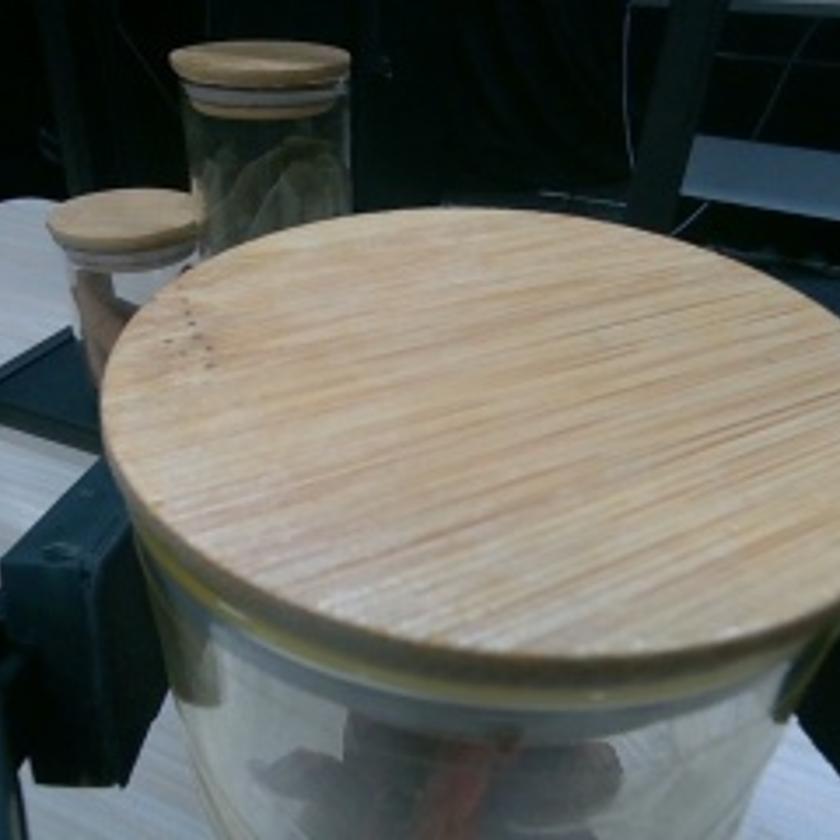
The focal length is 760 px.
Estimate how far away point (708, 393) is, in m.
0.07
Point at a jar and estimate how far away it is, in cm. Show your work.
Position in the image: (267, 131)
Opposite edges: (186, 152), (349, 128)
Span in the image = √((349 − 186)² + (152 − 128)²) = 165 px
Physical span ≈ 6.3 cm
Distance = focal length × physical span / span in the image = 760 × 6.3 / 165 = 29.0 cm
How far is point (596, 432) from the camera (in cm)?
6.3
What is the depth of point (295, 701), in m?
0.05
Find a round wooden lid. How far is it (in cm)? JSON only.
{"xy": [516, 456], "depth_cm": 6.0}
